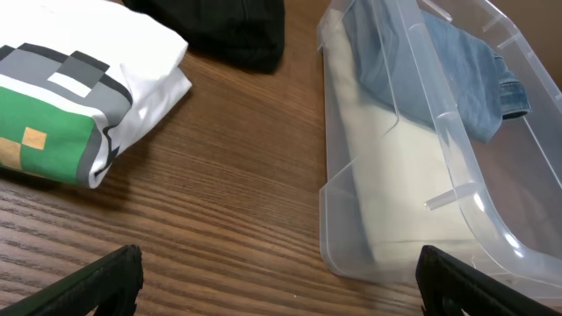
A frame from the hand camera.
Move the container located at [426, 187], not the camera: which way, horizontally, gets it centred in the image?

left

Tell me: is the denim located at [486, 87] closer to or farther from the camera than the container located at [426, 187]?

farther

Hey, can you tell whether the denim located at [486, 87] is left or right of the gripper in this picture?

right

